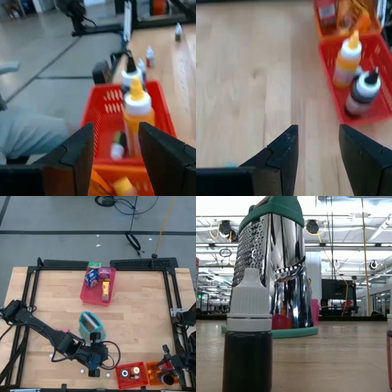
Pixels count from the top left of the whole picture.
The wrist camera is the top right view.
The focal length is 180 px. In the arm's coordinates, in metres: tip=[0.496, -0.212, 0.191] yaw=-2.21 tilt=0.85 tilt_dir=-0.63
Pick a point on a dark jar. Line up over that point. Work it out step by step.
Dark jar: pixel (363, 95)
Where the gripper would land: (309, 169)
Offset right in the image ≈ 0.070 m
Offset up in the image ≈ 0.080 m
Image right, in the arm's axes = (cos(yaw), sin(yaw)) = (cos(-2.21), sin(-2.21)) = (-0.597, -0.803)
Image up, in the arm's axes = (-sin(yaw), cos(yaw)) = (0.803, -0.597)
Move = offset right * image right + offset up * image up = 0.070 * (-0.597, -0.803) + 0.080 * (0.803, -0.597) = (0.022, -0.104) m
Target = tip + move = (0.496, -0.212) + (0.022, -0.104) = (0.518, -0.316) m
Length of the move = sqrt(0.022^2 + (-0.104)^2) = 0.106 m
Lined up to begin with (within 0.02 m)? 0.106 >= 0.02, so no
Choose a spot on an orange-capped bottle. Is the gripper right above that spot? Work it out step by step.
Orange-capped bottle: pixel (348, 58)
Where the gripper would land: (309, 169)
Offset right in the image ≈ 0.056 m
Offset up in the image ≈ 0.135 m
Image right, in the arm's axes = (cos(yaw), sin(yaw)) = (cos(-2.21), sin(-2.21)) = (-0.597, -0.803)
Image up, in the arm's axes = (-sin(yaw), cos(yaw)) = (0.803, -0.597)
Move = offset right * image right + offset up * image up = 0.056 * (-0.597, -0.803) + 0.135 * (0.803, -0.597) = (0.075, -0.126) m
Target = tip + move = (0.496, -0.212) + (0.075, -0.126) = (0.571, -0.338) m
Length of the move = sqrt(0.075^2 + (-0.126)^2) = 0.147 m
Lined up (within 0.02 m)? 0.147 >= 0.02, so no
